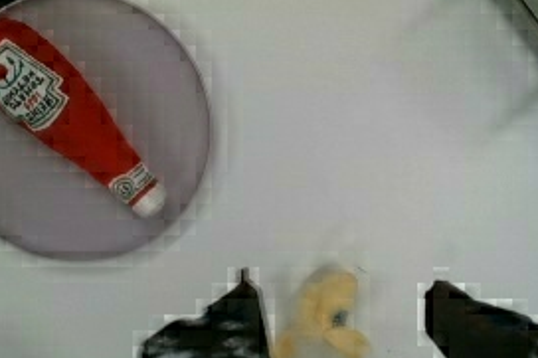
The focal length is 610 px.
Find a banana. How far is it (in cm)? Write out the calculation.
Position in the image: (325, 317)
Endpoints: (291, 309), (369, 343)
Apparent span = sqrt((369 - 291)**2 + (343 - 309)**2) = 85 px
Physical span ~ 8.1 cm
Distance = focal length * physical span / apparent span = 610 * 8.1 / 85 = 58.1 cm
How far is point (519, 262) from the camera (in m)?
0.591
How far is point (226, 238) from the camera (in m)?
0.575
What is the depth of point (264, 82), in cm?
57.7
